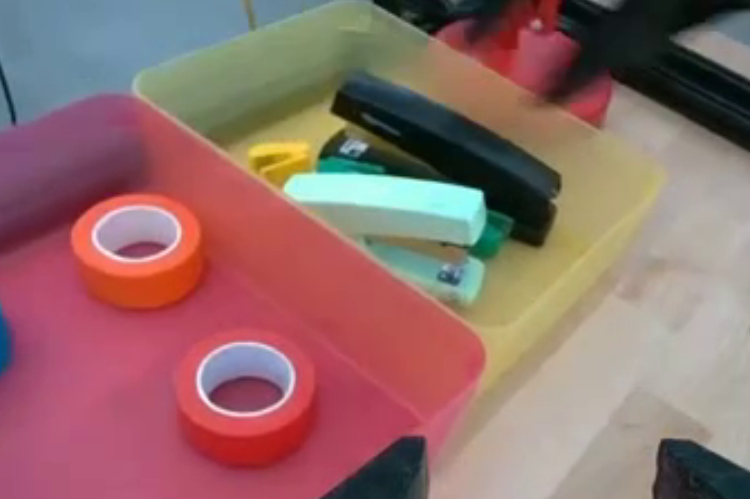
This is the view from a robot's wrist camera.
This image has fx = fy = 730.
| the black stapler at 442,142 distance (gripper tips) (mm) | 348 |
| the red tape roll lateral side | left |
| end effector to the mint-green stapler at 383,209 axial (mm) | 284 |
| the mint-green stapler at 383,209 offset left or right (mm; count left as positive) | 56 |
